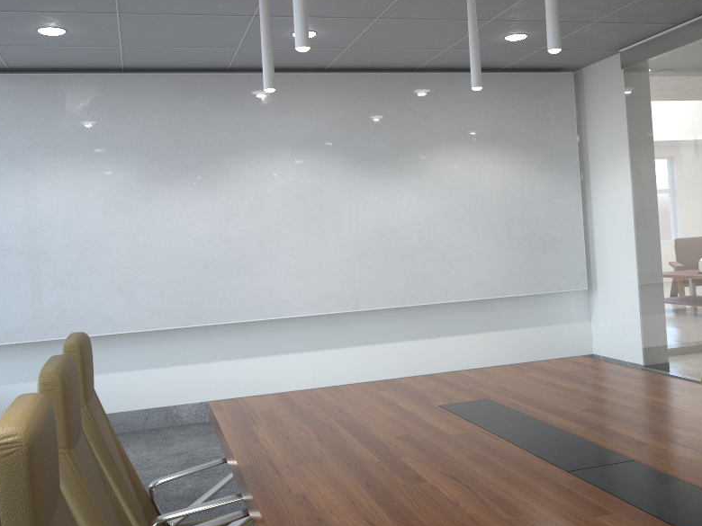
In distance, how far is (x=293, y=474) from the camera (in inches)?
115

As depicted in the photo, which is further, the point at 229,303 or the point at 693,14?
the point at 229,303

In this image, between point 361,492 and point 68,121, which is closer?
point 361,492

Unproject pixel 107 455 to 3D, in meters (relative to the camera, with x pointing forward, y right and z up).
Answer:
(3.22, -0.95, -0.75)

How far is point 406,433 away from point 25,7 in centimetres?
424

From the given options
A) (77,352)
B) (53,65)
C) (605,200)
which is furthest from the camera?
(605,200)

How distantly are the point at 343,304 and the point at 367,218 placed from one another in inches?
36.2

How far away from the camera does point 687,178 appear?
7.30 metres

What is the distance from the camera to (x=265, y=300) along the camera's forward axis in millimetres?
8024

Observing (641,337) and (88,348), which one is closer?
(88,348)

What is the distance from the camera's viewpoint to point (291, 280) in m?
8.09

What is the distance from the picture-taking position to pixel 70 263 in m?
7.56

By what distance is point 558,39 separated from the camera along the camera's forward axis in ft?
13.3

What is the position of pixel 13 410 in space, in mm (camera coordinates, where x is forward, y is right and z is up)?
(1782, -731, -319)

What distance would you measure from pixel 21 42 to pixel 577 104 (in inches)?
232

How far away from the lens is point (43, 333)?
24.7ft

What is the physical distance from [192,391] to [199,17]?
3.73 meters

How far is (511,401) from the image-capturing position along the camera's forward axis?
12.6 feet

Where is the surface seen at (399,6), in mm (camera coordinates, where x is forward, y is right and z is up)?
(6118, 374, 1992)

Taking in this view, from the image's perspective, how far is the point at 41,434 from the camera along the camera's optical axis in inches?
69.7

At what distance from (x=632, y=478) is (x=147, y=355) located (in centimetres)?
613

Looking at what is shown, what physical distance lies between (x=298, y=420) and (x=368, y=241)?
4636mm

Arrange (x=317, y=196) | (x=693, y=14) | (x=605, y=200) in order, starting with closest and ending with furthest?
(x=693, y=14) < (x=317, y=196) < (x=605, y=200)
